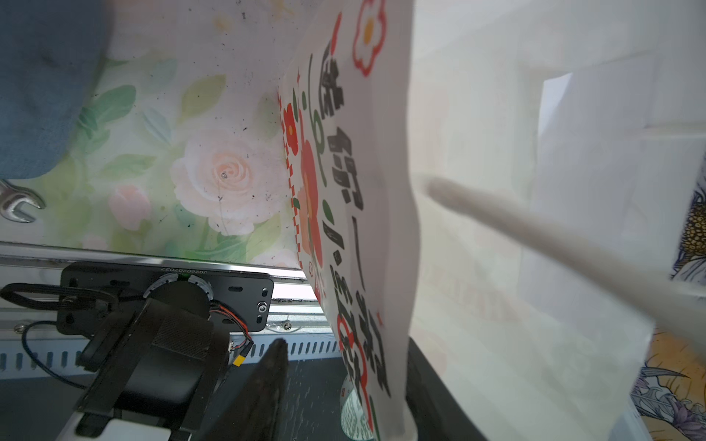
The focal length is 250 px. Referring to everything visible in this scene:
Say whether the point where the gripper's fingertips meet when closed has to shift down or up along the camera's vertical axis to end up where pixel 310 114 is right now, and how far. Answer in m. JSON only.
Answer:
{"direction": "up", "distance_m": 0.090}

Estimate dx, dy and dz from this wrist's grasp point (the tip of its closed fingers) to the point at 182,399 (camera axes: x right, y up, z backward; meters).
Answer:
(-0.099, -0.057, -0.059)

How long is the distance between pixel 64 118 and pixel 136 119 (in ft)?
0.157

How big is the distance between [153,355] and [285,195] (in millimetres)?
190

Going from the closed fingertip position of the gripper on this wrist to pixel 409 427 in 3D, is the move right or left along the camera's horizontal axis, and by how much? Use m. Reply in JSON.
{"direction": "right", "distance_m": 0.021}

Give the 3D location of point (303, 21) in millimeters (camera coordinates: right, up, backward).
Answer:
(-45, 198, -275)

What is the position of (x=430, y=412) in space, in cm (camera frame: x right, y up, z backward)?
(2.2, -4.9, -6.5)

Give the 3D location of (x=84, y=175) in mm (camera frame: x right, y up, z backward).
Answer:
(-245, 32, -233)

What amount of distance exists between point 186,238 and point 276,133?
0.500 ft

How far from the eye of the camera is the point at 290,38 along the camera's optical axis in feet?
0.900

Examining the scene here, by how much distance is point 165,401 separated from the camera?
0.485 feet

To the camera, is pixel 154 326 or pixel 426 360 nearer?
pixel 426 360

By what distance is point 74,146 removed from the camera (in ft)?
0.742

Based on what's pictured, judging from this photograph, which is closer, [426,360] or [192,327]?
[426,360]

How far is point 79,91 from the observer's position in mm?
204

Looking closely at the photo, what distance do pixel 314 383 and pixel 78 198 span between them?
0.358 m

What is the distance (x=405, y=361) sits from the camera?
71 mm

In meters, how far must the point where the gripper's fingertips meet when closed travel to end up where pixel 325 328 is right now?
0.294

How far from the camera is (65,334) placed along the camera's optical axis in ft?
0.822

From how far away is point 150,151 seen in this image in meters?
0.248

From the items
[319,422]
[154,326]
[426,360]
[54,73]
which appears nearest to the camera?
[426,360]

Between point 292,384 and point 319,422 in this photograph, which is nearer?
point 292,384

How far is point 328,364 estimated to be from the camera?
14.99 inches

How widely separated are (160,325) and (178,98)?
0.202 meters

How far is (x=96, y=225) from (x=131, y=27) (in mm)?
178

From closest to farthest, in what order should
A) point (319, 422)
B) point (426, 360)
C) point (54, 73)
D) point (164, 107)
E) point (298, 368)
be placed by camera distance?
point (426, 360)
point (54, 73)
point (164, 107)
point (298, 368)
point (319, 422)

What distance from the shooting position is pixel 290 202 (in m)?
0.311
